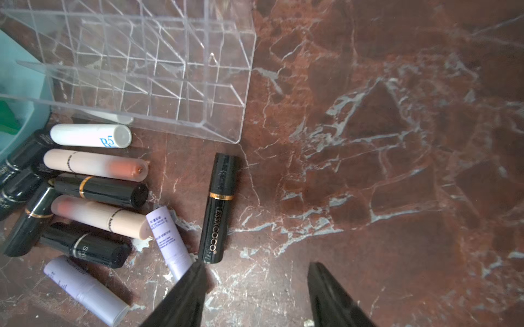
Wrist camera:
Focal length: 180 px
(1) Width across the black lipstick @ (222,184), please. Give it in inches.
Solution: Approximately 0.7 inches
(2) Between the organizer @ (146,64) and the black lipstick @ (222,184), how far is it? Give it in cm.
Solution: Approximately 12.5 centimetres
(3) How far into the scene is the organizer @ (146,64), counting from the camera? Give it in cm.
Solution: Approximately 16.6 centimetres
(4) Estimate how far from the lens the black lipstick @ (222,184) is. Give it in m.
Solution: Approximately 0.141 metres
